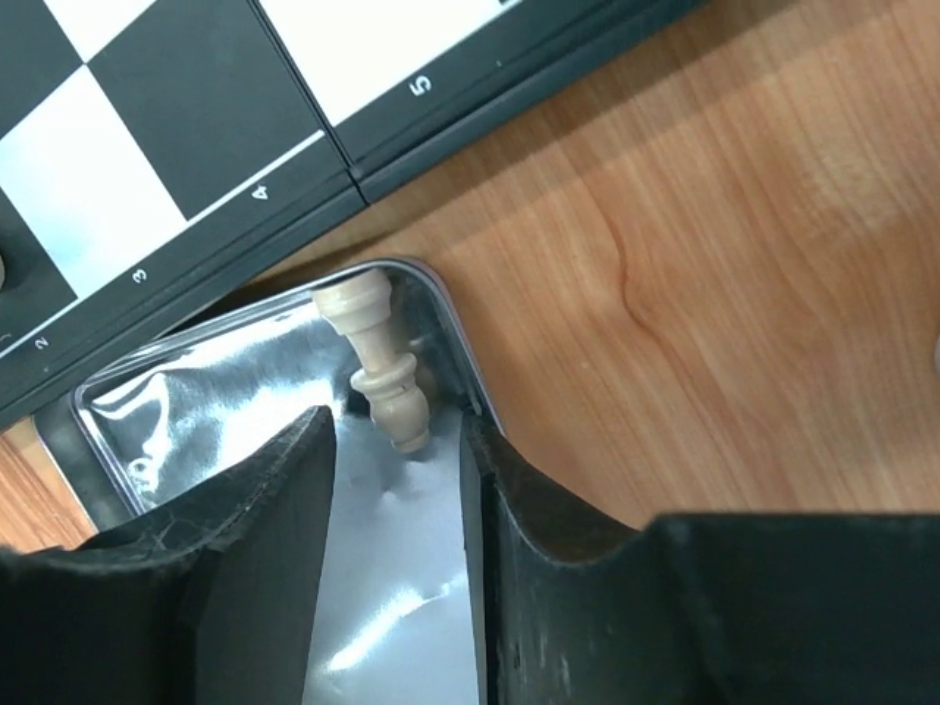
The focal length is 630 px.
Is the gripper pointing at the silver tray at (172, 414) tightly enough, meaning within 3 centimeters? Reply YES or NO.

NO.

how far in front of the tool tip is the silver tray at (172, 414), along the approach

The remaining forward travel before the fingers are even with the silver tray at (172, 414) is 1.4 centimeters.

